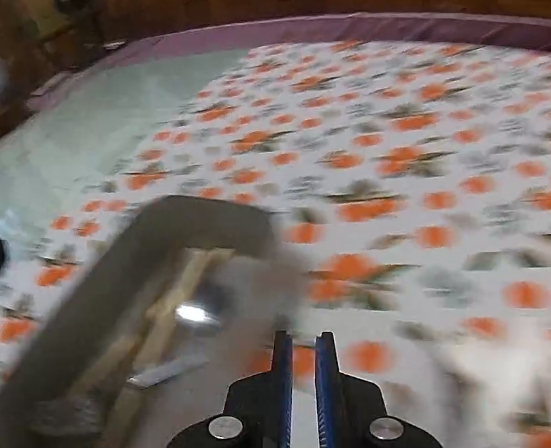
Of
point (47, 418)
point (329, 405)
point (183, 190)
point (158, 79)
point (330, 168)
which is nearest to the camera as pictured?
point (329, 405)

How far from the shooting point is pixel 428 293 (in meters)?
0.245

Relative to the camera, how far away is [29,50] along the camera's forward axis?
1.509m

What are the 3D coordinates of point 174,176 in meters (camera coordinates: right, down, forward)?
(-0.105, -0.049, 0.427)

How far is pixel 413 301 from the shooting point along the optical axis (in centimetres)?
24.4

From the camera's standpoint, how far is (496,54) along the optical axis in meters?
0.485

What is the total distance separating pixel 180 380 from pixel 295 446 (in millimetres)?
84

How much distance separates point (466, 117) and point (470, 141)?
0.046m

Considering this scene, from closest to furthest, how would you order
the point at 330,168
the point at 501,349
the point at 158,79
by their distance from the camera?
the point at 501,349 → the point at 330,168 → the point at 158,79

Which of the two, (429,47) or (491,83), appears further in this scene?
(429,47)

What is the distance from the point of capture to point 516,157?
1.043 feet

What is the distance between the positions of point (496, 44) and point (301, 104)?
2.034ft

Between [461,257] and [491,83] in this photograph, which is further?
[491,83]

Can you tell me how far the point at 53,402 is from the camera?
23.8 centimetres

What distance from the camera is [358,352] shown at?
22.9cm

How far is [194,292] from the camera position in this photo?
0.959 feet

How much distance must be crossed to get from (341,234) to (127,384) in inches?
7.19

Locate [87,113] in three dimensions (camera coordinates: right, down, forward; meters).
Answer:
(-0.355, -0.209, 0.715)

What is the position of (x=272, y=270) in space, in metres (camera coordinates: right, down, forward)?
(-0.002, 0.032, 0.291)

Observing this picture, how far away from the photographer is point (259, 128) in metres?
0.461

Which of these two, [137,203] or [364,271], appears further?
[137,203]

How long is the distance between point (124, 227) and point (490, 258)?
25.3cm

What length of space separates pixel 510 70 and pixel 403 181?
271 mm
